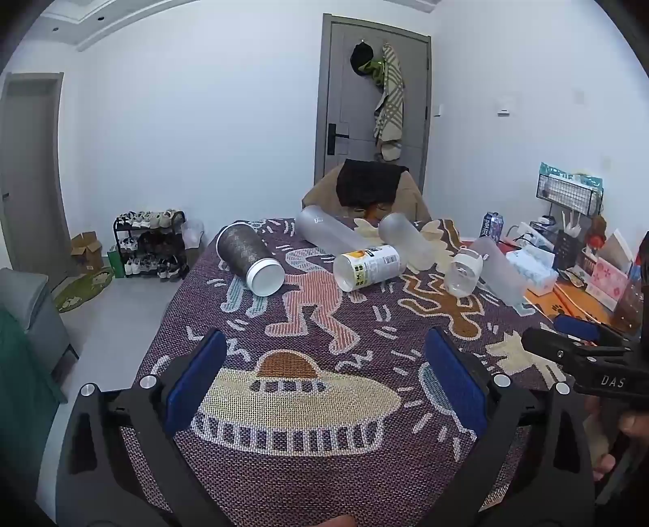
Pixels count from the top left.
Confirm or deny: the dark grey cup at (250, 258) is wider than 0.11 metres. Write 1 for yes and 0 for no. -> 0
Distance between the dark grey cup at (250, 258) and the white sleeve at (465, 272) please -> 0.359 metres
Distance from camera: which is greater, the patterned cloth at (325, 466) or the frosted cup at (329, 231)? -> the frosted cup
